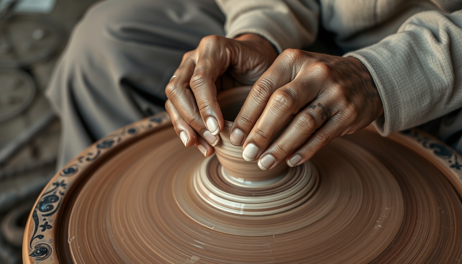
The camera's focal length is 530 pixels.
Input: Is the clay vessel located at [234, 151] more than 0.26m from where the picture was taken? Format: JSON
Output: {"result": true}
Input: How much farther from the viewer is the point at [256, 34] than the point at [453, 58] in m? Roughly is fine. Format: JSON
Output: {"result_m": 0.11}
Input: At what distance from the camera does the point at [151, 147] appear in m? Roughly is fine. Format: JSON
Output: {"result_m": 0.60}
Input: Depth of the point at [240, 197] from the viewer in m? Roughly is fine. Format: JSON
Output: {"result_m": 0.51}
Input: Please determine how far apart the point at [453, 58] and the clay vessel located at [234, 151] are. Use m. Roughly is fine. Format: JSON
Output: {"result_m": 0.23}
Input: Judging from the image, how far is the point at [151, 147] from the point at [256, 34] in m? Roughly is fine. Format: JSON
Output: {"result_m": 0.18}
